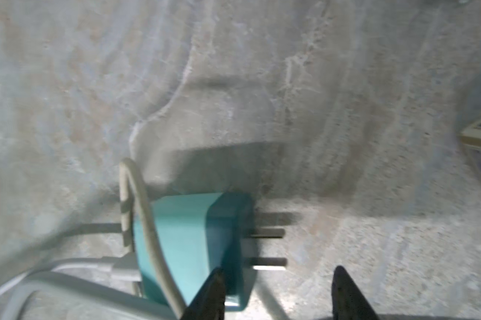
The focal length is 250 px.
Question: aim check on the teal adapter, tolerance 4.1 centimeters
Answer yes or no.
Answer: Yes.

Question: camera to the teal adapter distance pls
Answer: 9.1 centimeters.

